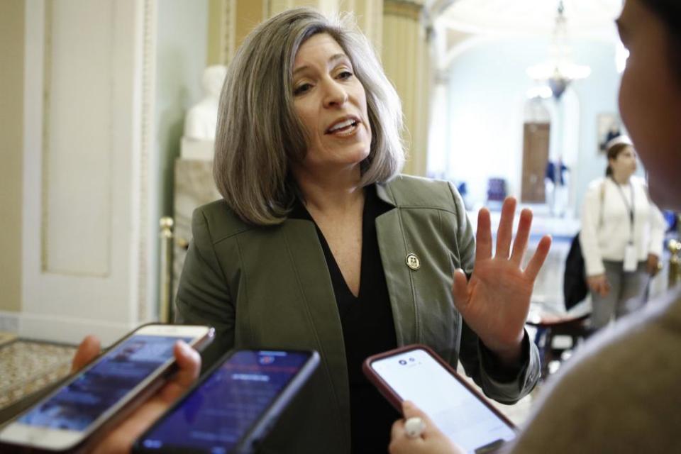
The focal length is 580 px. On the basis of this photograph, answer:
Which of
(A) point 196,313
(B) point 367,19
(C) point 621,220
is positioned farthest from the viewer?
(B) point 367,19

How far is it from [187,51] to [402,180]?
440 cm

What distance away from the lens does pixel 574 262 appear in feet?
14.1

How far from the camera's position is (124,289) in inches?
186

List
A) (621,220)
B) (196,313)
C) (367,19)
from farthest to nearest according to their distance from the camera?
(367,19)
(621,220)
(196,313)

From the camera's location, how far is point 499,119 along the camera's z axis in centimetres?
1709

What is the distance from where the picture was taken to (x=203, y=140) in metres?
4.96

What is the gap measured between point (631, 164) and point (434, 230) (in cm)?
329

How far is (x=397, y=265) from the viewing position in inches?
51.7

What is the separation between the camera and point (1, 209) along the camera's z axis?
4.98 metres

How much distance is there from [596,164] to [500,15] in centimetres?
477

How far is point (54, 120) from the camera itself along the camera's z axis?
4809 millimetres

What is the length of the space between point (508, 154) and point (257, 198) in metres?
16.8

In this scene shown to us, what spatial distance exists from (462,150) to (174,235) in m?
13.6

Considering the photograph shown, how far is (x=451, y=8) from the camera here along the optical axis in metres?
13.6

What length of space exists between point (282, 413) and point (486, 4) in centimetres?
1507

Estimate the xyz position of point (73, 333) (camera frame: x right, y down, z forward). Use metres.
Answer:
(-2.19, 0.87, 4.79)

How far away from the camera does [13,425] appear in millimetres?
593

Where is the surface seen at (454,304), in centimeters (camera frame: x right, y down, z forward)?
(24, 17, 125)

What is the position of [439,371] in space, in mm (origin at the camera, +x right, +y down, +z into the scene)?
(166, 242, 978)

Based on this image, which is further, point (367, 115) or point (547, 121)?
point (547, 121)

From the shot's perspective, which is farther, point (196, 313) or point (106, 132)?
point (106, 132)

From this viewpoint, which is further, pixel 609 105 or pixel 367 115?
pixel 609 105
